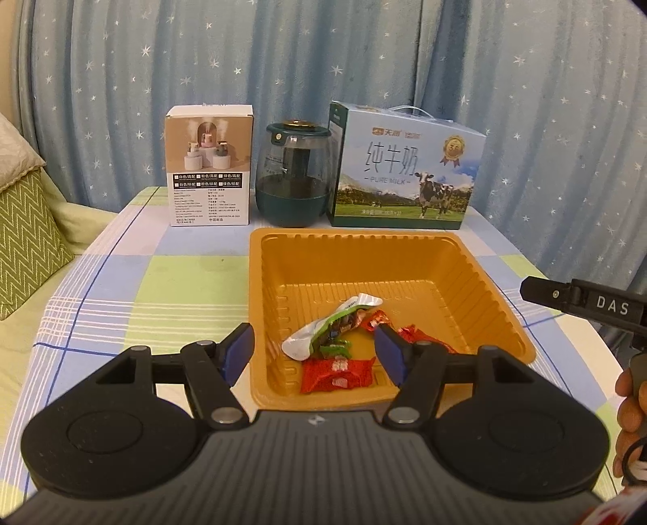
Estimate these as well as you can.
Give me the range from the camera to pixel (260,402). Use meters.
Pixel (260,402) sits about 0.183 meters away.
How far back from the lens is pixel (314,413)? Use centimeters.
Pixel (314,413) sits about 6.1 centimeters away.
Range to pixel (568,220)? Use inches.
Maybe 29.1 inches.
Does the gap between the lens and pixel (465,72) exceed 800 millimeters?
no
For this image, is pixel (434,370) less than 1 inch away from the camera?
no
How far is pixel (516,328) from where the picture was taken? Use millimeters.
Roughly 262 millimeters.
